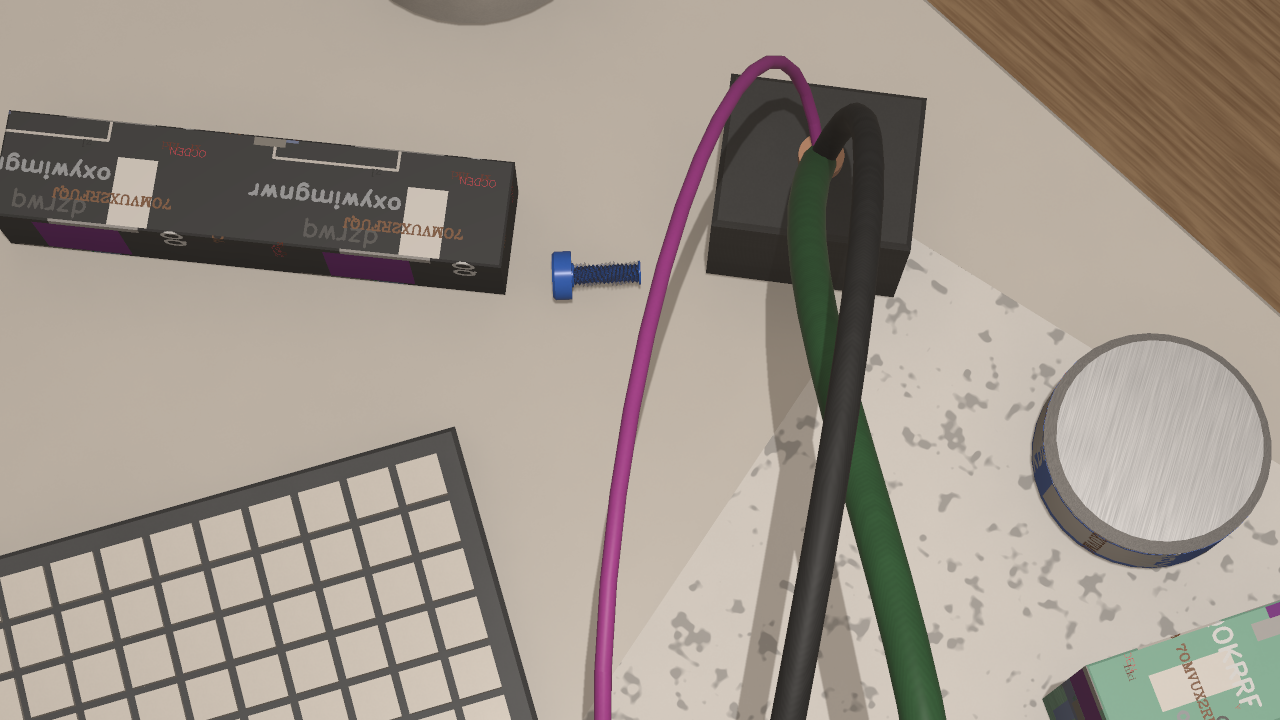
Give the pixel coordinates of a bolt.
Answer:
(588, 274)

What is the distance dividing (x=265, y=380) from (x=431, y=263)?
0.082 m

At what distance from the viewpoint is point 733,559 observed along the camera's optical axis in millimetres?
879

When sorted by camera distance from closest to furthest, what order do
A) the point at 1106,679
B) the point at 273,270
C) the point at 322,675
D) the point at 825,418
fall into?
1. the point at 825,418
2. the point at 1106,679
3. the point at 322,675
4. the point at 273,270

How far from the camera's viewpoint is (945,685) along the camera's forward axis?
866mm

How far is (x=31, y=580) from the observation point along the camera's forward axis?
2.816 feet

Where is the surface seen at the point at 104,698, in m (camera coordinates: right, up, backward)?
(-0.197, -0.125, -0.849)

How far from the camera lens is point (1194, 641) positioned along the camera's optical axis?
0.785 metres

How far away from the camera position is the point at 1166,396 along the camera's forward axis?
86.1 centimetres

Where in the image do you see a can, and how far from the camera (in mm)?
[1151, 450], 856 mm

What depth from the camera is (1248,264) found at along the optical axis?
1553mm

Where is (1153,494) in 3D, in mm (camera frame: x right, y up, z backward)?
(189, -50, -851)

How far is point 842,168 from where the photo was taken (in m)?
0.859

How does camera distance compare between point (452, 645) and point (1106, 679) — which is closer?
point (1106, 679)

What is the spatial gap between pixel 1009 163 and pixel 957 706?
219mm

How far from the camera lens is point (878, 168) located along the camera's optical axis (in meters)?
0.711

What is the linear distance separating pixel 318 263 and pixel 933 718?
0.352 metres

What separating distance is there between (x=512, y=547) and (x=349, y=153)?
163 mm
